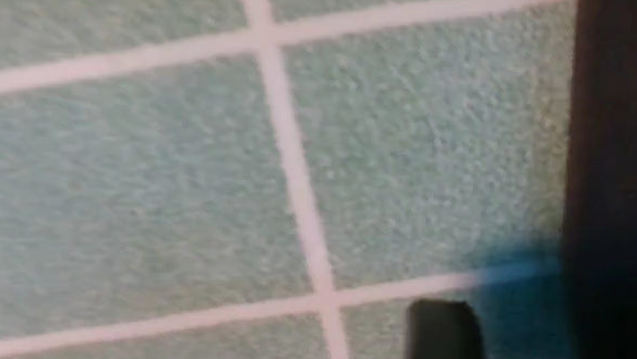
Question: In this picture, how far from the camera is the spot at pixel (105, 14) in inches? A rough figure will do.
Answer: 4

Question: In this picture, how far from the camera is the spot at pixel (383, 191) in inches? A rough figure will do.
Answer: 5

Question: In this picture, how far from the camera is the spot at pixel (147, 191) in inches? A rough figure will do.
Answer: 5

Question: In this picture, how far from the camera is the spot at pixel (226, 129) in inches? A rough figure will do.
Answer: 5

